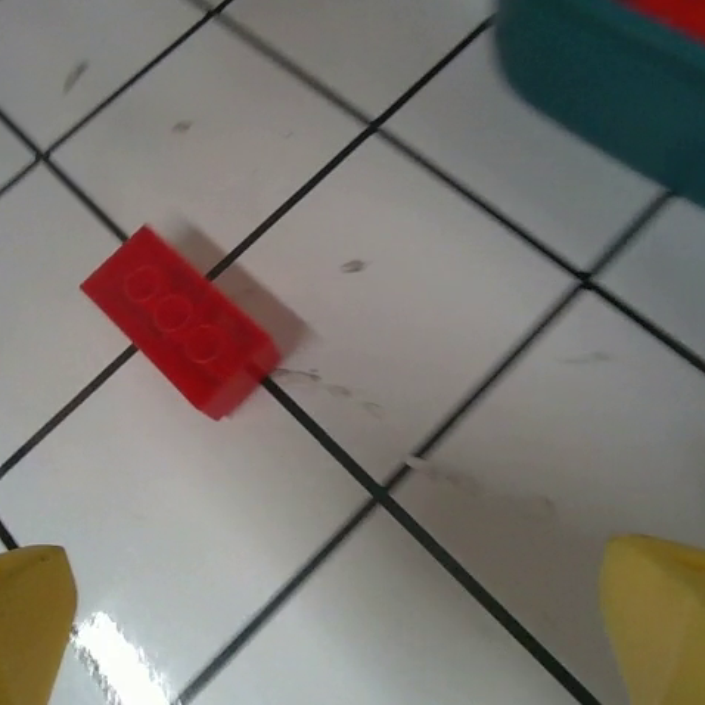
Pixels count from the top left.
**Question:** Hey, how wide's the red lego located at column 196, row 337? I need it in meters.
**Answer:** 0.031 m

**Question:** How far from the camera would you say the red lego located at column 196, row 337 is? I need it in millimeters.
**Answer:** 184 mm

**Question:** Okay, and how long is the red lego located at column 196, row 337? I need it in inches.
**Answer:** 2.6 in

